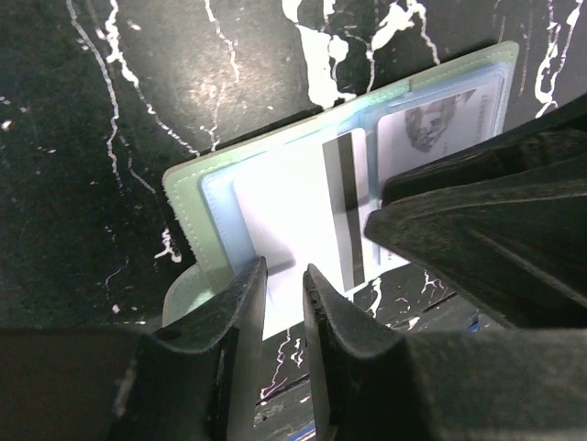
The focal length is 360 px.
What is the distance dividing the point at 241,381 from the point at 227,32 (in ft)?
0.311

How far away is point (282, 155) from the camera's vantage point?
12.9 cm

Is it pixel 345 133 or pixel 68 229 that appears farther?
pixel 345 133

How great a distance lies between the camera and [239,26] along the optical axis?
0.104 meters

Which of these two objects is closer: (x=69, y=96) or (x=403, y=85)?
(x=69, y=96)

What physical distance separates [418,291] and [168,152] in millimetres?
190

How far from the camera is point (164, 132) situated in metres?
0.110

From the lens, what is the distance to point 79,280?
0.121m

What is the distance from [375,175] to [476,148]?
0.039 m

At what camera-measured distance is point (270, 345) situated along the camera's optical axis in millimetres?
192

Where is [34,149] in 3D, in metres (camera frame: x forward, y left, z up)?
(0.096, 0.068, 0.020)

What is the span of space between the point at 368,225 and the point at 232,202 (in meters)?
0.052

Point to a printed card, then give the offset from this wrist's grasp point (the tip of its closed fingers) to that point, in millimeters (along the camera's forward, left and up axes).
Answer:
(440,124), offset (1, -67, 60)

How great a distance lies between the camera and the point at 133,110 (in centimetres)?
10.3

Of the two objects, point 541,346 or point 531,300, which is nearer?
point 541,346

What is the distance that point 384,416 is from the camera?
1.58 inches

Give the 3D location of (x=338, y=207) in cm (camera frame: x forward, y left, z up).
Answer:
(15.0, -2.2, 0.7)

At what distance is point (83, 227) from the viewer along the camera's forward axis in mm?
113
